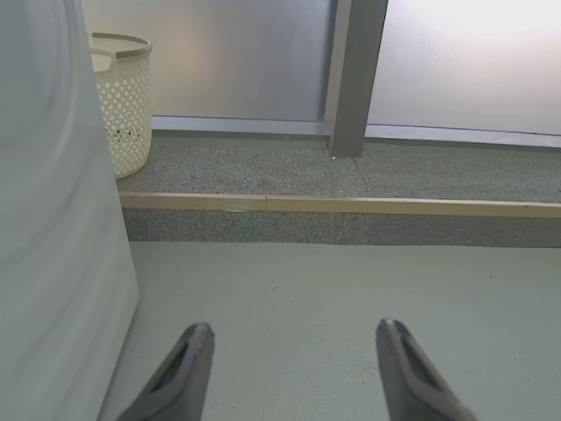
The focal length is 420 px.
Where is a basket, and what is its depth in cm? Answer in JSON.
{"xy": [130, 71], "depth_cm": 75.8}
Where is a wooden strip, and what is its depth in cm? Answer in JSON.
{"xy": [133, 199], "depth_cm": 87.6}
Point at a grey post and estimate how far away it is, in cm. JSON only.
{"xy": [343, 107], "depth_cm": 101.1}
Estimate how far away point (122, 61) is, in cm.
73.3
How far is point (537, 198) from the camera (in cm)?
97.4
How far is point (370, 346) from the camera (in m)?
0.731
